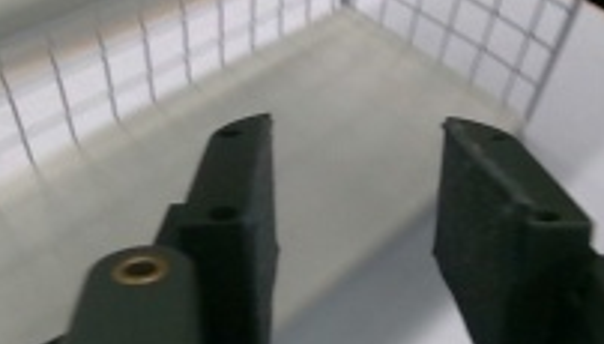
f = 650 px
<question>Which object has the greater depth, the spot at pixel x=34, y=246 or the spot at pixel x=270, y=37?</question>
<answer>the spot at pixel x=270, y=37</answer>
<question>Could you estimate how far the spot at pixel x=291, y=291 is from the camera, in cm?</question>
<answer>about 29.7 centimeters</answer>
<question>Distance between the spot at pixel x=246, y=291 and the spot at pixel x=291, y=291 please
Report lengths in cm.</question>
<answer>about 22.0 centimeters</answer>
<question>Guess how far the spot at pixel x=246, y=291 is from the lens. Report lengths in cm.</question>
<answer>about 8.1 centimeters</answer>
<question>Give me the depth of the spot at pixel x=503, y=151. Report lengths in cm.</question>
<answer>about 8.4 centimeters</answer>
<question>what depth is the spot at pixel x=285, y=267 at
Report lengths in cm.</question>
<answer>about 30.6 centimeters</answer>
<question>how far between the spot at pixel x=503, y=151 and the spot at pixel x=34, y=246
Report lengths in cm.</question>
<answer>about 26.8 centimeters</answer>
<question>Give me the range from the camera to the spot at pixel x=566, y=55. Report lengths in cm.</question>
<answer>about 46.2 centimeters</answer>
